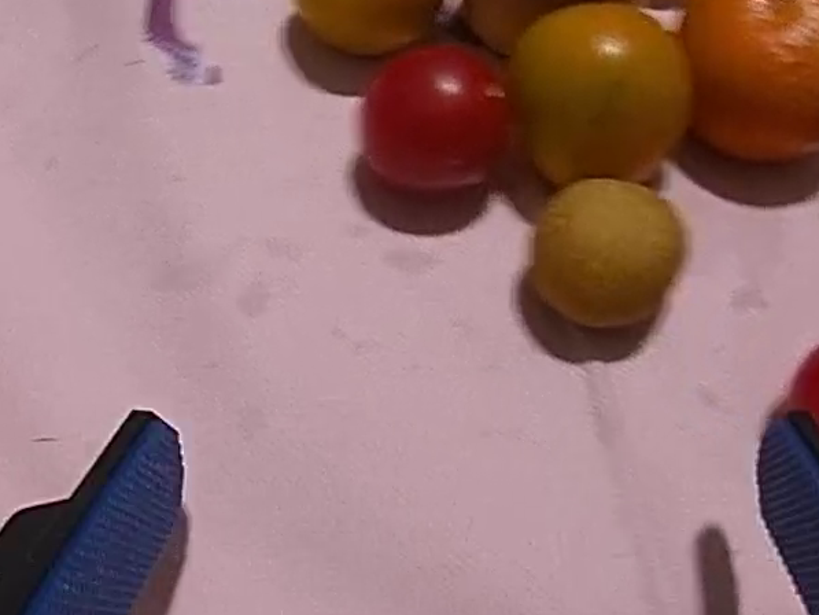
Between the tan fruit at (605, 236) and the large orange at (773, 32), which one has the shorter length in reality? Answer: The tan fruit.
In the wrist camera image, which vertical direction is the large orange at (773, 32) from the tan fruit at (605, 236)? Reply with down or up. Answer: Up.
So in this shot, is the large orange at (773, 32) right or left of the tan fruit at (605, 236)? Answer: Right.
